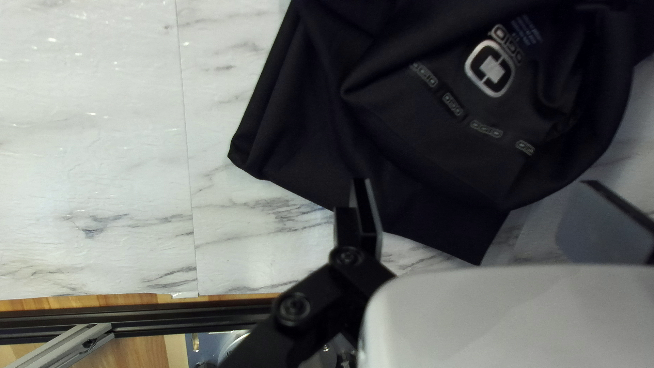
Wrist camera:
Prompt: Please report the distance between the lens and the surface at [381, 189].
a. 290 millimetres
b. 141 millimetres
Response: a

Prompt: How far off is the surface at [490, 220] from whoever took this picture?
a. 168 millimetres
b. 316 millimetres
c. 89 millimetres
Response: b

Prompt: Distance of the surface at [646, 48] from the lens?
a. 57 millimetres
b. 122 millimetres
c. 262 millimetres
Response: c

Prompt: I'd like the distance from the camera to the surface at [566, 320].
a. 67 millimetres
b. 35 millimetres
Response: a

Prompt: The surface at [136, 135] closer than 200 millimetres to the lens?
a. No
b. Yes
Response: a

